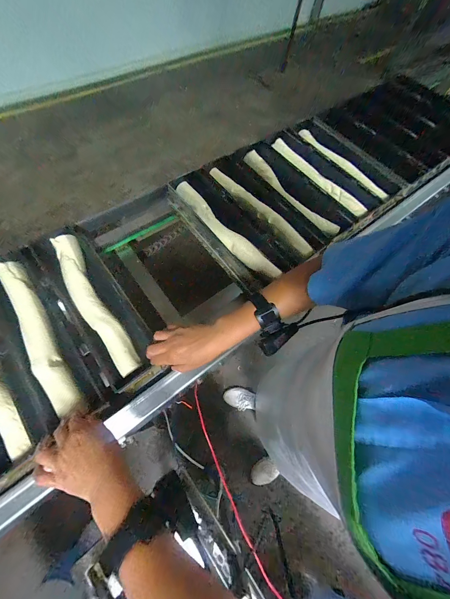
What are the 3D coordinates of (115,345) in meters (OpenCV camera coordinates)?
(-0.209, 0.087, 0.459)

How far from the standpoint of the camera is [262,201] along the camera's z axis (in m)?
0.637

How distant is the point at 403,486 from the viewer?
0.177 metres

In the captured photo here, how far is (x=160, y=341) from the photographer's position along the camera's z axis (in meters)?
0.413

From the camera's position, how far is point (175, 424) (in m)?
1.115

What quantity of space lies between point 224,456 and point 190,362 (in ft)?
3.345

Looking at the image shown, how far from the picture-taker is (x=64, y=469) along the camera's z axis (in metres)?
0.310

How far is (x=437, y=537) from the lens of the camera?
15.4 centimetres

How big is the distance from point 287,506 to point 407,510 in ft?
4.160

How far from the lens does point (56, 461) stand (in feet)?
1.033

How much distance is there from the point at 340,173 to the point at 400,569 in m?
0.756

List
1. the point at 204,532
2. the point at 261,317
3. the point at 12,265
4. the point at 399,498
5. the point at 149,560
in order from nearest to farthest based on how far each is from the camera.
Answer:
the point at 399,498 < the point at 149,560 < the point at 261,317 < the point at 12,265 < the point at 204,532

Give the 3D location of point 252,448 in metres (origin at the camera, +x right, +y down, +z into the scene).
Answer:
(0.136, 0.721, 1.181)

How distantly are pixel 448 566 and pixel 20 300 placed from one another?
2.157ft

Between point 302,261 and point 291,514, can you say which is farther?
point 291,514

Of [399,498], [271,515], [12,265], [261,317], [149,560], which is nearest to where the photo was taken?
[399,498]

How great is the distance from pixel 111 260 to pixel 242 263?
0.343 meters

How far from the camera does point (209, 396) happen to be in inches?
49.22

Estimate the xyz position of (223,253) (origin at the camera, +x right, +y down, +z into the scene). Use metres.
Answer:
(-0.002, -0.112, 0.570)

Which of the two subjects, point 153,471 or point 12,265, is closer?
point 12,265

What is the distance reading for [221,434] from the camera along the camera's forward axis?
120.2 cm

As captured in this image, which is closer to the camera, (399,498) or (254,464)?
(399,498)

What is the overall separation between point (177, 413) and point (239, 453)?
0.363 m
